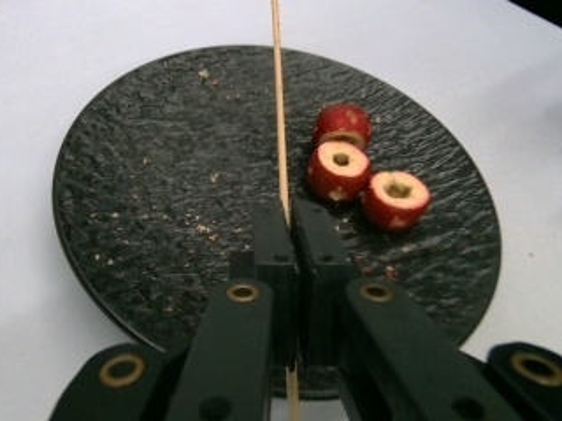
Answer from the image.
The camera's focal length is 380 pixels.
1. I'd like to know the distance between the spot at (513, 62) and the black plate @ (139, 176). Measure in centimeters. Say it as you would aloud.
Thirty-four centimetres
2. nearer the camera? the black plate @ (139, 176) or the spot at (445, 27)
The black plate @ (139, 176)
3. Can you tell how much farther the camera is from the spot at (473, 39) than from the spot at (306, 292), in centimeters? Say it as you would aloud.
Twenty-eight centimetres
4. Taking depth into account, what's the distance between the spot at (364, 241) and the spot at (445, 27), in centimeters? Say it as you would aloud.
Twenty-eight centimetres
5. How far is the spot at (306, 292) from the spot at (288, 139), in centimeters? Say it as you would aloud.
Fifteen centimetres
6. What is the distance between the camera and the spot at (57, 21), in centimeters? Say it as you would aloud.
Twenty-six centimetres
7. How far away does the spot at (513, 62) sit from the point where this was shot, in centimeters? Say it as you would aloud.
Thirty-five centimetres
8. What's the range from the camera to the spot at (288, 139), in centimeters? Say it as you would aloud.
Twenty-two centimetres
